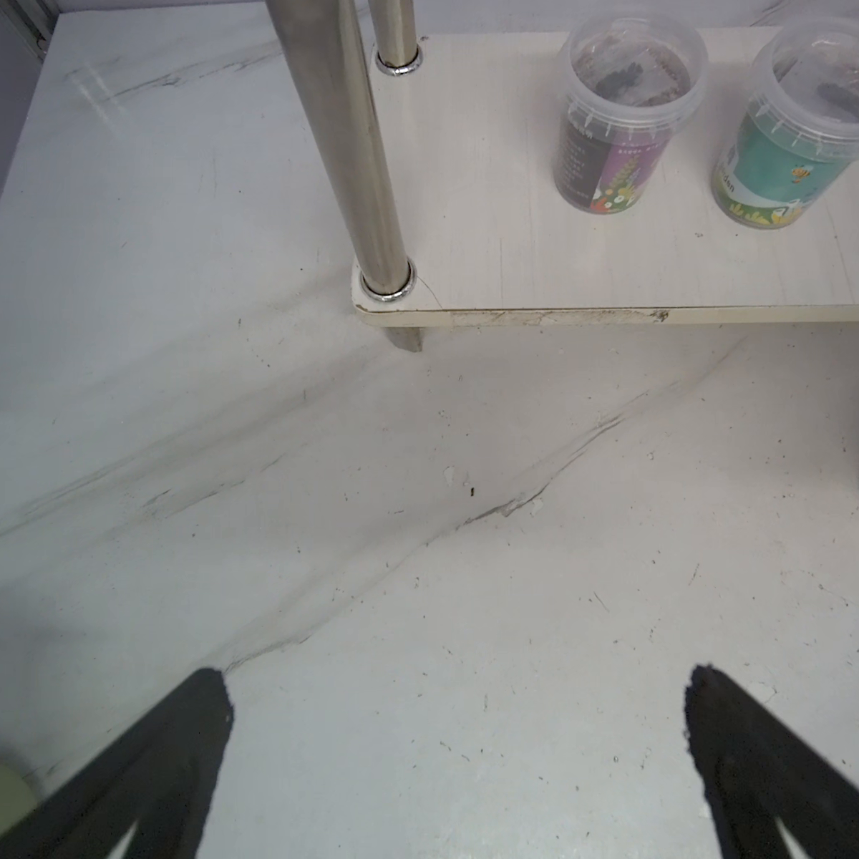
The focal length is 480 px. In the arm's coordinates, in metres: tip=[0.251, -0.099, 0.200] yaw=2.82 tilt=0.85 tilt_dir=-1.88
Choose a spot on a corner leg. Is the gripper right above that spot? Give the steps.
Corner leg: pixel (409, 341)
Where the gripper would land: (468, 655)
Gap right in the image ≈ -0.038 m
Gap up in the image ≈ 0.177 m
Image right, in the arm's axes = (cos(yaw), sin(yaw)) = (cos(2.82), sin(2.82)) = (-0.949, 0.316)
Image up, in the arm's axes = (-sin(yaw), cos(yaw)) = (-0.316, -0.949)
Move = gap right · image right + gap up · image up = -0.038 · (-0.949, 0.316) + 0.177 · (-0.316, -0.949) = (-0.020, -0.180) m
New position = tip + move = (0.251, -0.099) + (-0.020, -0.180) = (0.231, -0.279) m
Distance to move = √((-0.020)² + (-0.180)²) = 0.181 m
Lined up (within 0.02 m)? 0.181 ≥ 0.02, so no
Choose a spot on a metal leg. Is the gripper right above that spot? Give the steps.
Metal leg: pixel (318, 46)
Where the gripper would land: (468, 655)
Gap right in the image ≈ -0.042 m
Gap up in the image ≈ 0.161 m
Image right, in the arm's axes = (cos(yaw), sin(yaw)) = (cos(2.82), sin(2.82)) = (-0.949, 0.316)
Image up, in the arm's axes = (-sin(yaw), cos(yaw)) = (-0.316, -0.949)
Move = gap right · image right + gap up · image up = -0.042 · (-0.949, 0.316) + 0.161 · (-0.316, -0.949) = (-0.011, -0.166) m
New position = tip + move = (0.251, -0.099) + (-0.011, -0.166) = (0.240, -0.265) m
Distance to move = √((-0.011)² + (-0.166)²) = 0.166 m
Lined up (within 0.02 m)? 0.166 ≥ 0.02, so no
